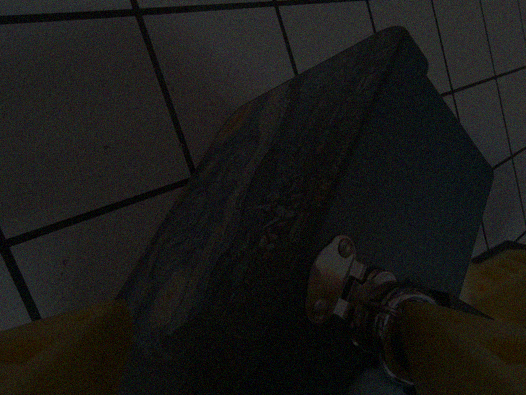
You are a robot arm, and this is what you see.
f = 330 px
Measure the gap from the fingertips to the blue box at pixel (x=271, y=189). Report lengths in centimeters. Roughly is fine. roughly 4 cm
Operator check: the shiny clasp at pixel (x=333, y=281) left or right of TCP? right
